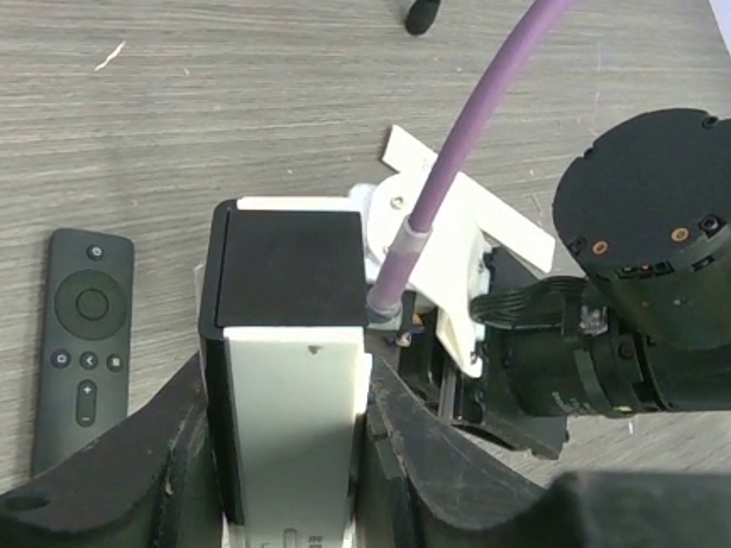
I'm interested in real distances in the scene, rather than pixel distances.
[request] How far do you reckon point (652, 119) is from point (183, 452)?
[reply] 19.0 centimeters
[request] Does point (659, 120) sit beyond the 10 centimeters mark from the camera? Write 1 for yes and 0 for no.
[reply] 1
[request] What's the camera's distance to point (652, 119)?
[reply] 22.9 centimeters
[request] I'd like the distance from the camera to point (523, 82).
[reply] 56.8 centimeters
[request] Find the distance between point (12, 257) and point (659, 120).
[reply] 26.1 centimeters
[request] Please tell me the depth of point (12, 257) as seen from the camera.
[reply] 31.2 centimeters
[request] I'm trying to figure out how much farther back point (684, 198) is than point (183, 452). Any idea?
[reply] 12.2 centimeters
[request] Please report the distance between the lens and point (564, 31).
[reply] 62.1 centimeters
